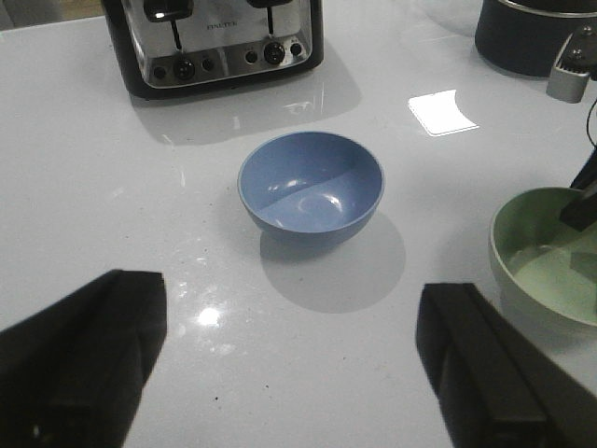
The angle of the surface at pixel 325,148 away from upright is 27 deg.
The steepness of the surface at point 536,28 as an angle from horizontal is 82 deg.
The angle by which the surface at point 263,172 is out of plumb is 24 deg.
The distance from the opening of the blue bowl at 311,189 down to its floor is 5.2 centimetres.
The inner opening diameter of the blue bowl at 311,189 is 13.0 centimetres.
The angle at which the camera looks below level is 49 deg.
